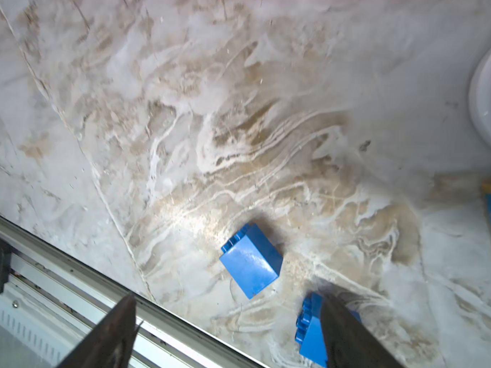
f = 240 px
How far does the square blue lego at (308,322) sit from the gripper fingertips?

My estimate: 116 mm.

